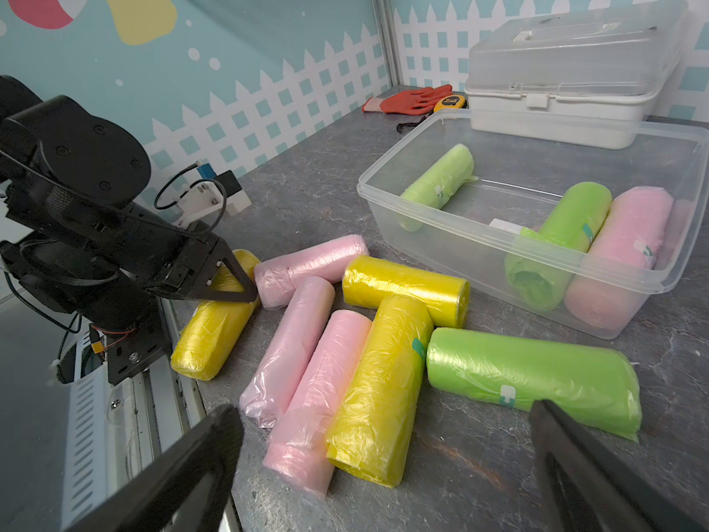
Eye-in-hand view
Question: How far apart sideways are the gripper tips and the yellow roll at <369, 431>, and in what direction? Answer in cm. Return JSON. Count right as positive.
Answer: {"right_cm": -1.0}

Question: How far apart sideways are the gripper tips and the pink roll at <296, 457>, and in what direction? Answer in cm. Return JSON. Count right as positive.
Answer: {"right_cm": -6.3}

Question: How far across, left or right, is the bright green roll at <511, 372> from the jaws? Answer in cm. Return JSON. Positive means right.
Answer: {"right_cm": 9.5}

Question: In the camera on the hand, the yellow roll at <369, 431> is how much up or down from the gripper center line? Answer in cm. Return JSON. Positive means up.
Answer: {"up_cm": -10.5}

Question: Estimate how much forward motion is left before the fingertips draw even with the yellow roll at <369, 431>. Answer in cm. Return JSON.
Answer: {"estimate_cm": 7.2}

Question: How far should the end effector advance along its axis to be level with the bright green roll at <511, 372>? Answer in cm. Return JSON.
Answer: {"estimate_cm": 10.2}

